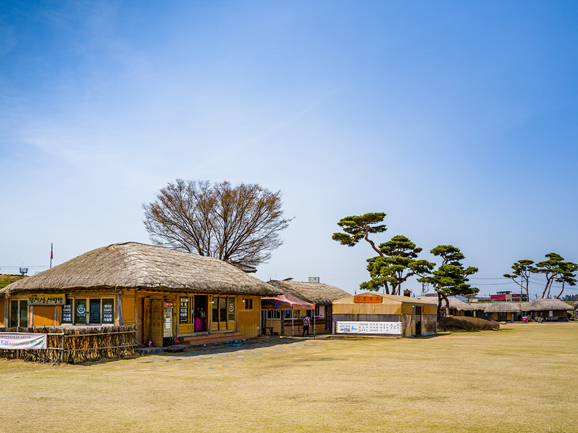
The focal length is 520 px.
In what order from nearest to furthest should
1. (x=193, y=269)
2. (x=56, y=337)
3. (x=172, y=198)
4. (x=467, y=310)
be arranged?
(x=56, y=337) < (x=193, y=269) < (x=172, y=198) < (x=467, y=310)

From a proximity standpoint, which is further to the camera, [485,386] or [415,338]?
[415,338]

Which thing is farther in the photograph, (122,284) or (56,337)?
(122,284)

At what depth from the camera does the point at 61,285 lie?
2261 cm

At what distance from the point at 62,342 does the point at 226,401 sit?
29.8ft

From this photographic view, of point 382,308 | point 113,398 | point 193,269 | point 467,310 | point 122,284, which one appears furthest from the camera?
point 467,310

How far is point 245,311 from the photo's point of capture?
29719mm

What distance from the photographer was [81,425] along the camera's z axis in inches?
341

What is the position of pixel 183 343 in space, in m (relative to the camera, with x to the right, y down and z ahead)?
(-4.80, 5.81, 23.77)

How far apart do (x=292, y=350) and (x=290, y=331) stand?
11.8 meters

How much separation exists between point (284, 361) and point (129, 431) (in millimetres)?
10788

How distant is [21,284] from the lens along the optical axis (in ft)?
80.2

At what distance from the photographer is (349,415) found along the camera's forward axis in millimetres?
9373

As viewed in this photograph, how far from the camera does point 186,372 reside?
1554 cm

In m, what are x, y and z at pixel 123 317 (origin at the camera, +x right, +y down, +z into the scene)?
(-6.97, 4.27, 21.97)

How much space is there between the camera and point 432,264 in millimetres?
44102

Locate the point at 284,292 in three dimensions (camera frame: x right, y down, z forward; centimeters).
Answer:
(-32, 520, 3556)

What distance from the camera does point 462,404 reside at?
10.4 meters

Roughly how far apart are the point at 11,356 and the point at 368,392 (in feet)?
44.1

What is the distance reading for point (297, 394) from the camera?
456 inches

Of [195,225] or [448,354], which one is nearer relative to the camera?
[448,354]

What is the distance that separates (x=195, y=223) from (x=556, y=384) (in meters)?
32.5

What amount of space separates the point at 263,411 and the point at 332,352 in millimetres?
12928
